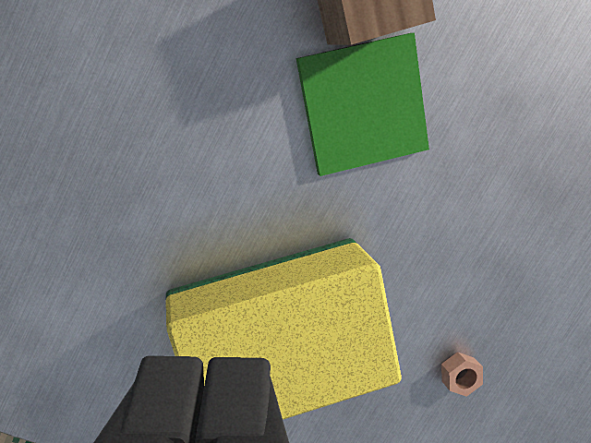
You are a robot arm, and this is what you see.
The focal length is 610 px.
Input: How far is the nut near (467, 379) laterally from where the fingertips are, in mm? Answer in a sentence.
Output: Measured sideways from the fingers, the position of the nut near (467, 379) is 116mm right.
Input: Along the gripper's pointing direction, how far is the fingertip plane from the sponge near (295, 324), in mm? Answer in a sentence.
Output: Looking down the gripper's axis, the fingertips are behind the sponge near (295, 324) by 154mm.
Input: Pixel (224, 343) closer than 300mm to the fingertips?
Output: yes
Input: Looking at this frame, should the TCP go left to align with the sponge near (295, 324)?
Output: no
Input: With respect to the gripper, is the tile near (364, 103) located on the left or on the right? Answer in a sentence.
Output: In the photo, the tile near (364, 103) is found to the right of the gripper.
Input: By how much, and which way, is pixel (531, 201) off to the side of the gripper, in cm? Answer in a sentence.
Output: Laterally, pixel (531, 201) lies away from the gripper tips by 14.3cm right.
